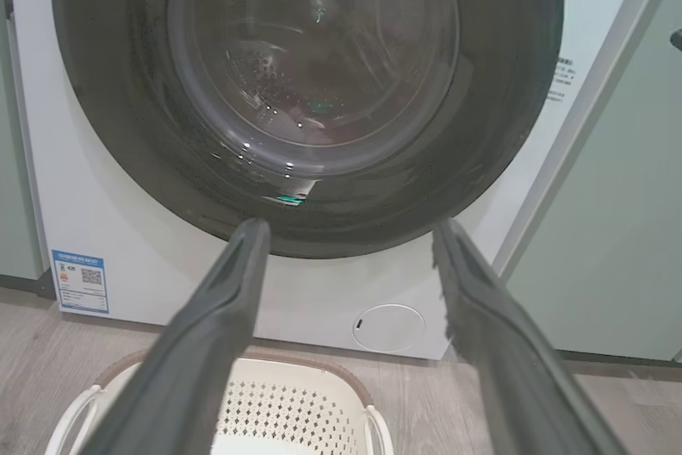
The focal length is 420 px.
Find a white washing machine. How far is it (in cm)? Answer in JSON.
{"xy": [290, 45], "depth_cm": 46.9}
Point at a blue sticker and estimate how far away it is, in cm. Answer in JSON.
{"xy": [79, 269], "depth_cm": 57.5}
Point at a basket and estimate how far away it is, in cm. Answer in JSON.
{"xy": [301, 428], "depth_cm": 53.1}
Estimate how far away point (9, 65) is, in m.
0.435
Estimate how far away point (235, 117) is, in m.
0.509
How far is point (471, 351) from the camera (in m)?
0.080
